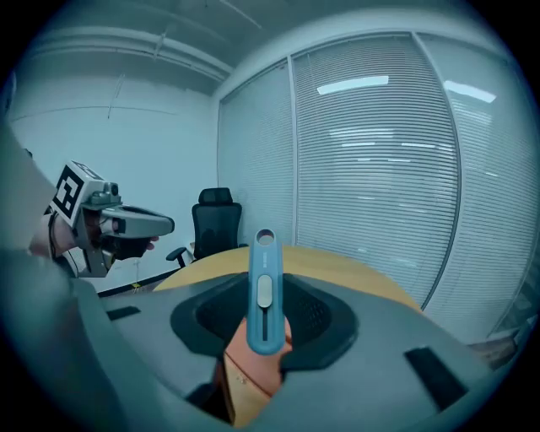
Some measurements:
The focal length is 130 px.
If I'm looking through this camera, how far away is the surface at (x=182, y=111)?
It's roughly 123.1 centimetres from the lens.
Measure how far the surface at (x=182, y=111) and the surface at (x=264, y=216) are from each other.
I'd say 178.8 centimetres.
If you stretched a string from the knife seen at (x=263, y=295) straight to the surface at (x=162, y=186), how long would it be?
Around 177.1 centimetres.
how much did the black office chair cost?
can't tell from the photo
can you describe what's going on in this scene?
it's a fisheye view of an office-like room, with a gripper holding a blue tool with a grey slider in front of a rounded wooden table. on the left, a hand is holding another device with a black and white marker on it. a black chair sits near a white wall, and large glass panels with blinds fill the right side.
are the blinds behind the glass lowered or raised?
they're lowered
